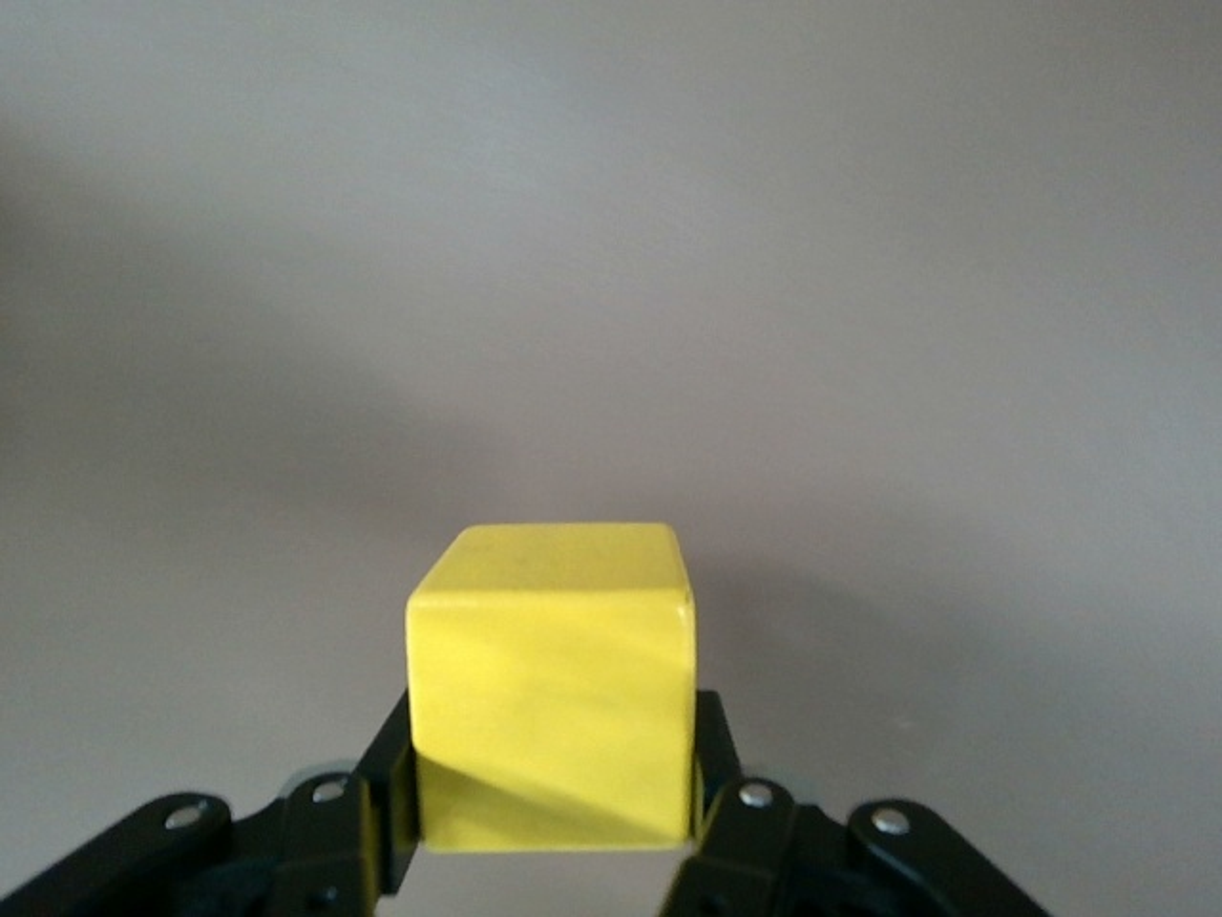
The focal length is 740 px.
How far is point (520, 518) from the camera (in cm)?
30.3
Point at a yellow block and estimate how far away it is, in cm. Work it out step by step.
Position in the image: (548, 631)
Edge pixels: (409, 686), (694, 686)
Size in the image = 694 - 409 = 285 px
Real size: about 5.1 cm
Depth = focal length * real size / size in the image = 740 * 5.1 / 285 = 13.2 cm
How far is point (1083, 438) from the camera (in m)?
0.271
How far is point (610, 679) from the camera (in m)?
0.132
